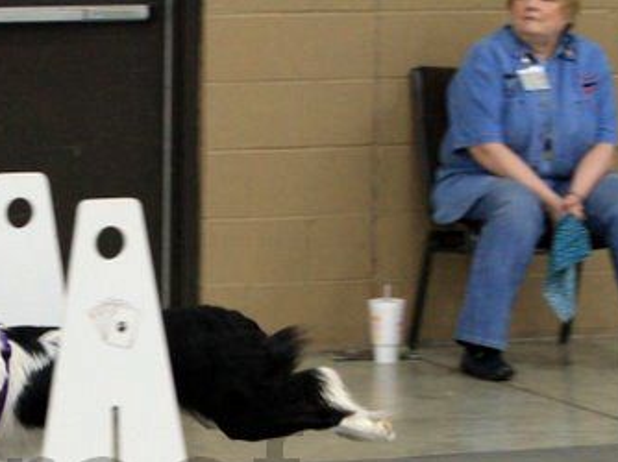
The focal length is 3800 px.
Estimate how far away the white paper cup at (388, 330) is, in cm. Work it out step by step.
Edges: (385, 296), (385, 364)
Actual size ≈ 30.1 cm
Apparent size = 364 − 296 = 68 px
Depth = focal length × actual size / apparent size = 3800 × 30.1 / 68 = 1682.1 cm
